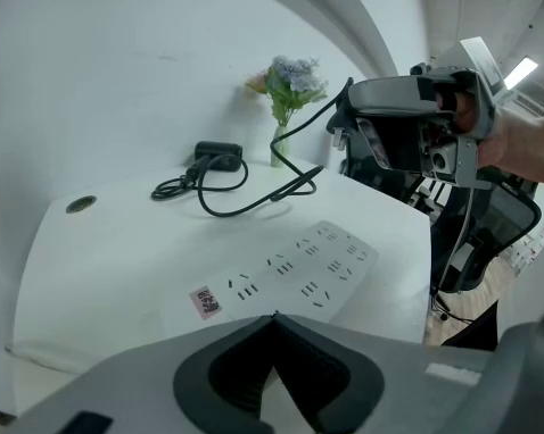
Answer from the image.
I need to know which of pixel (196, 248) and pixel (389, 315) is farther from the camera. Pixel (196, 248).
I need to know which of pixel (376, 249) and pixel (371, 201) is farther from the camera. Pixel (371, 201).
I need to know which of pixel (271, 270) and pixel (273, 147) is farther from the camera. Pixel (273, 147).
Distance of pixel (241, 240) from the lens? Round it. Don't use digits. Nine inches.
